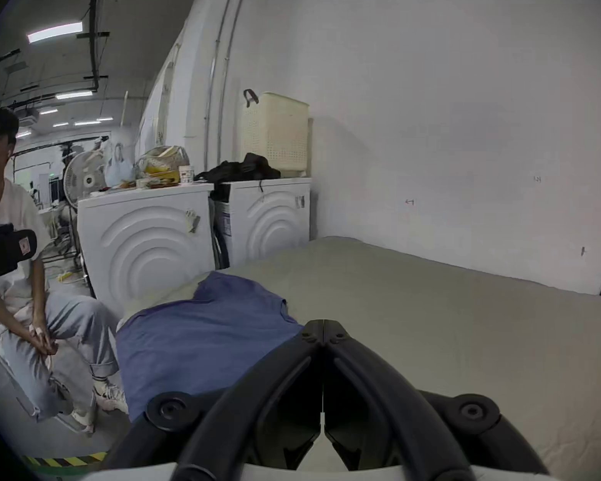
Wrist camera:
Prompt: The spot at pixel [288, 93]: less than 2 metres from camera?
Response: Yep.

Prompt: Need depth of the spot at pixel [455, 341] from the camera. Answer in metres. Just the number.
Response: 0.408

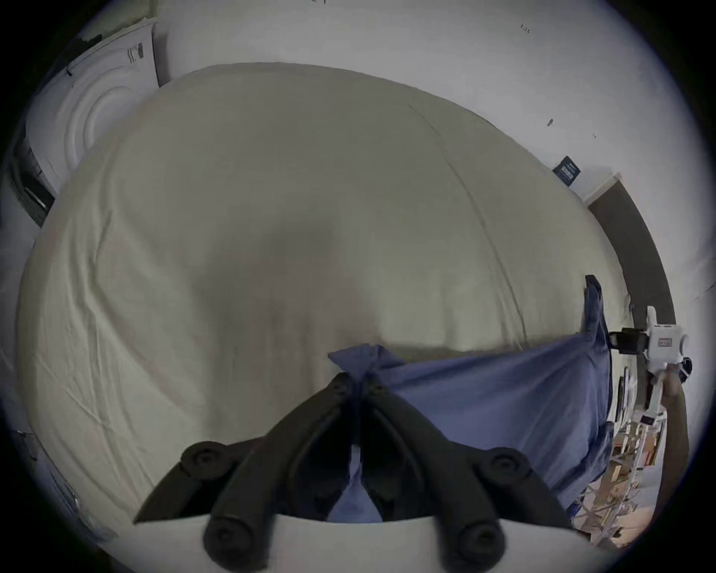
Prompt: The spot at pixel [333, 390]: less than 0.04 metres from camera?
Response: Nope.

Prompt: Need depth of the spot at pixel [433, 301] from the camera. Answer in metres. Just the number.
Response: 0.167

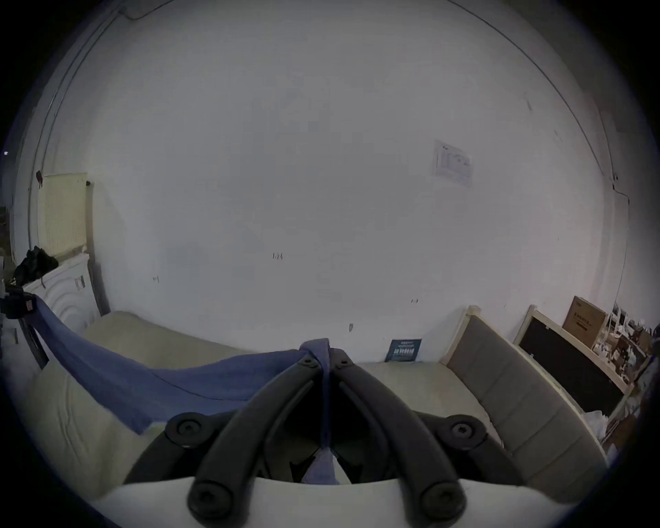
Prompt: The spot at pixel [405, 166]: less than 1.4 metres from camera?
Response: Yep.

Prompt: Need depth of the spot at pixel [450, 111] from the camera. Answer in metres. Just the number.
Response: 0.577

